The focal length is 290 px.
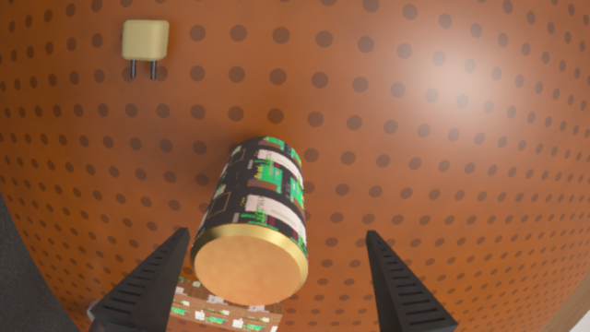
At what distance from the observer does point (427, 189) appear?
267 millimetres

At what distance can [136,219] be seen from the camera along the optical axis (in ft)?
0.928

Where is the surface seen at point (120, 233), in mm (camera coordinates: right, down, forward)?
(-207, 80, 293)

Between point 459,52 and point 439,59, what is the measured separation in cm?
2.2

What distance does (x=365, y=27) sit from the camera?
19.9 centimetres

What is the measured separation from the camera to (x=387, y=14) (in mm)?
194

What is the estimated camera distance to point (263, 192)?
162 millimetres

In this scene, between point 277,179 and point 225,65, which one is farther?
point 225,65

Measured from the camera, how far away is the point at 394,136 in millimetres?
241

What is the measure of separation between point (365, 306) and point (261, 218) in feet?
0.956

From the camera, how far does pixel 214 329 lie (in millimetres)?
382

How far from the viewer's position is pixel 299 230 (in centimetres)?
15.5

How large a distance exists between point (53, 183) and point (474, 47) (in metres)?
0.467

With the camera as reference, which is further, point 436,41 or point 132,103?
point 132,103

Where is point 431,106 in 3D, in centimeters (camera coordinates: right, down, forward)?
(11.9, -5.2, 22.8)

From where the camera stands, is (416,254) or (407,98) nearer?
(407,98)

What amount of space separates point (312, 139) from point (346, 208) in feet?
0.262
